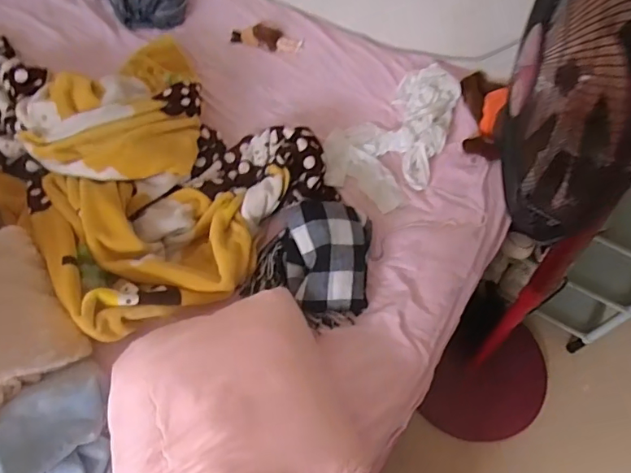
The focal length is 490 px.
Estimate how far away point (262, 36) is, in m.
1.387
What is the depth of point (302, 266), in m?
0.943
